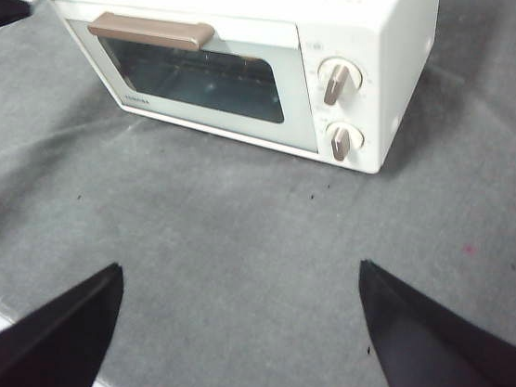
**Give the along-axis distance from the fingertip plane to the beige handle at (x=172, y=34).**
28.4 cm

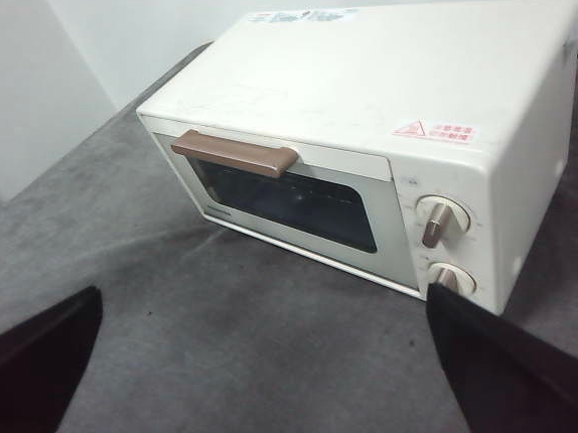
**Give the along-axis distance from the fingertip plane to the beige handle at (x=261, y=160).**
24.2 cm

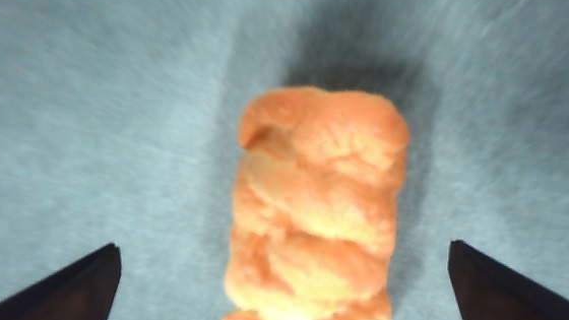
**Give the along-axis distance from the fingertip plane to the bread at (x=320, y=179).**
2.1 cm

